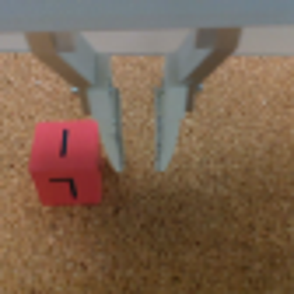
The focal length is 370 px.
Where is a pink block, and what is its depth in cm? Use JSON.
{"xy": [64, 162], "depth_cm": 19.3}
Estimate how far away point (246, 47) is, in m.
0.30
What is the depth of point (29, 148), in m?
0.24
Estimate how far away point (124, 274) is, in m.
0.19
